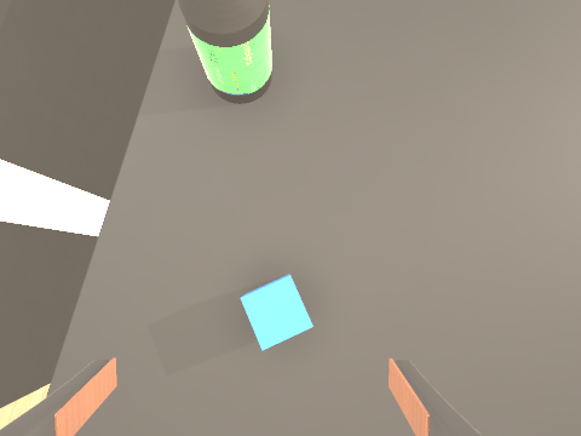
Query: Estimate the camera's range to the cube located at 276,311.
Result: Its depth is about 0.232 m.
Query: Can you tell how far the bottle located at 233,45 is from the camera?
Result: Its depth is about 0.219 m.
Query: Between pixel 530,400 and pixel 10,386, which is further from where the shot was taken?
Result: Probably pixel 10,386.
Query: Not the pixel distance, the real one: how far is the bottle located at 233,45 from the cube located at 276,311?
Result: I get 0.186 m.
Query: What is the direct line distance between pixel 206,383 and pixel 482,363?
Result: Roughly 0.224 m in a straight line.
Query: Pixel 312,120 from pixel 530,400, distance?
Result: Roughly 0.293 m in a straight line.
